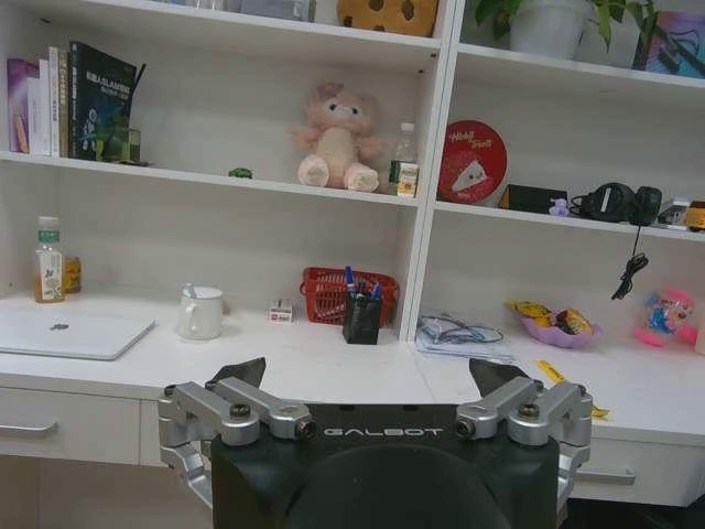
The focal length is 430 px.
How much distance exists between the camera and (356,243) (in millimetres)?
1261

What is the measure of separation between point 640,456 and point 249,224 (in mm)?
1048

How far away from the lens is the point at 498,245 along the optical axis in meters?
1.281

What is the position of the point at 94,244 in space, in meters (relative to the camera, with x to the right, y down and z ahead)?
(-0.730, -0.068, 1.234)

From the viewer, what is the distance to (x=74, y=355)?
2.513 ft

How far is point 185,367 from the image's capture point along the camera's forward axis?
0.788m

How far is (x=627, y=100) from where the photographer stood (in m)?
1.158

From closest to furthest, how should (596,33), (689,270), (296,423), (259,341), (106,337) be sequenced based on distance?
(296,423) < (106,337) < (259,341) < (596,33) < (689,270)

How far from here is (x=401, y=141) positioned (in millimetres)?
1079

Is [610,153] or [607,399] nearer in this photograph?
[607,399]

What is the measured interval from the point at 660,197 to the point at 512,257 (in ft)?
1.282

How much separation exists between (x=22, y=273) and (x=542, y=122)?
4.772 ft

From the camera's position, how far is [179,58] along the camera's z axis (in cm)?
114.6

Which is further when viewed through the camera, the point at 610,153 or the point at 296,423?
the point at 610,153

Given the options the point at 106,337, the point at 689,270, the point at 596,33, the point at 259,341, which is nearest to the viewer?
the point at 106,337

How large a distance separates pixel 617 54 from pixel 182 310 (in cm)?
129.9

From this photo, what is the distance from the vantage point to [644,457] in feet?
2.556

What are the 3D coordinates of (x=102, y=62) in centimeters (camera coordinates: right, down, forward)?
(-59.0, -49.7, 103.1)

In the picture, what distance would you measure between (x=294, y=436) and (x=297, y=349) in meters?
0.828

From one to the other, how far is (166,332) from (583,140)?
1221mm

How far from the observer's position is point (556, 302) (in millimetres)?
1321

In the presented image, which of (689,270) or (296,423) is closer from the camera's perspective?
(296,423)

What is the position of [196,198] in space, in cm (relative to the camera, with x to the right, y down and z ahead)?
(-42.7, -19.5, 122.1)
